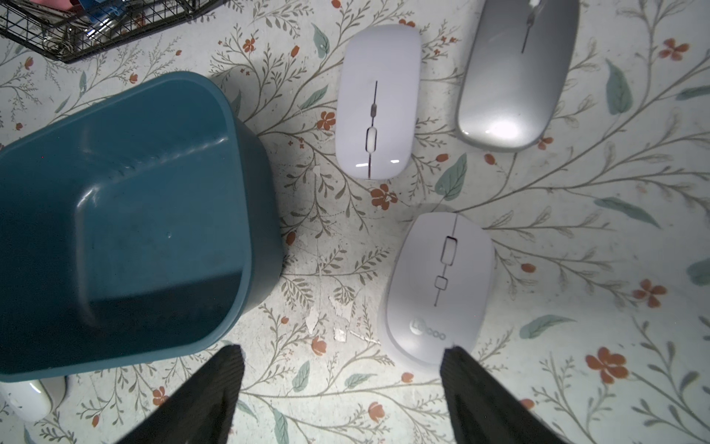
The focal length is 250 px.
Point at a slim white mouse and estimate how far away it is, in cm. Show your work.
Location: (378, 93)
Edges: (370, 178), (384, 25)
Apparent size = √((384 − 370)² + (178 − 25)²) = 154 px
True size ≈ 10.9 cm
Distance from the camera = focal length × true size ÷ apparent size = 250 × 10.9 ÷ 154 = 17.7 cm
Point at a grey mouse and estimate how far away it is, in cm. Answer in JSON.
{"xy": [523, 43], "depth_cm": 15.4}
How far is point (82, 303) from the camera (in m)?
0.241
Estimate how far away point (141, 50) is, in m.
0.267
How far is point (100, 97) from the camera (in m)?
0.273
